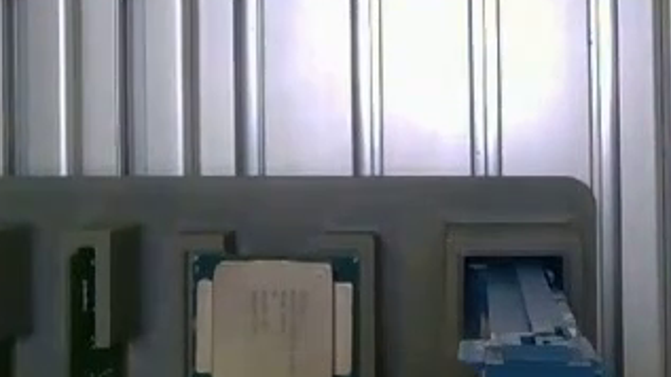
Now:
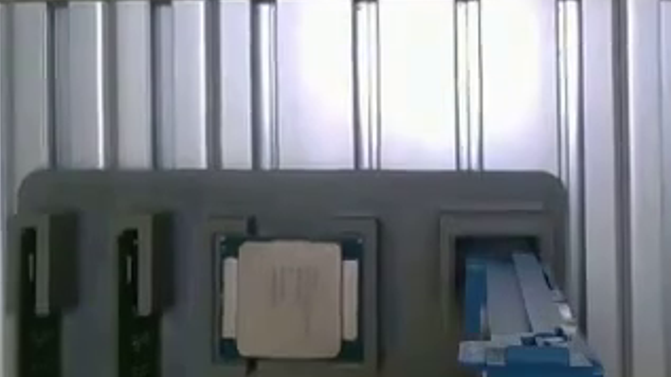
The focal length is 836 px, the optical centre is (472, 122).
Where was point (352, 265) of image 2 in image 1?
[346, 289]
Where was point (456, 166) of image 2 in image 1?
[470, 172]
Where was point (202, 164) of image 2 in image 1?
[178, 170]
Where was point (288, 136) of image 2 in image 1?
[278, 138]
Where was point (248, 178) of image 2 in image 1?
[229, 187]
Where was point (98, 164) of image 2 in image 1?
[60, 170]
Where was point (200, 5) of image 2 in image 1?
out of view
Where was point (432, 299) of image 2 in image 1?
[442, 329]
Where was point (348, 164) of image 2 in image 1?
[346, 170]
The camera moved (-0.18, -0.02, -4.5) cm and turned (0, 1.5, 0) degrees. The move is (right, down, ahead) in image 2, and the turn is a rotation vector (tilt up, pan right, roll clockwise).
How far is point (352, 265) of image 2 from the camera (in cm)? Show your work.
In image 1: (346, 289)
Lens distortion: small
Without the rotation = (346, 289) rotated by (0, -1.5, 0) degrees = (324, 290)
Disparity in x = 324 − 352 = -28 px
Pixels from centre = 324 − 472 = -148 px
Depth = (focal length × move right − pixels from centre × move ahead) / disparity = (836 × (-0.18) − (-148) × (-4.5)) / (-28) = (-150.48 − 666) / (-28) = -816.48 / (-28) = 29.2 cm
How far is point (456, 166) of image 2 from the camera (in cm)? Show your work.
In image 1: (470, 172)
Lens distortion: small
Without the rotation = (470, 172) rotated by (0, -1.5, 0) degrees = (448, 172)
Disparity in x = 448 − 456 = -8 px, too small to triangulate
Depth by eye ≈ 32.2 cm
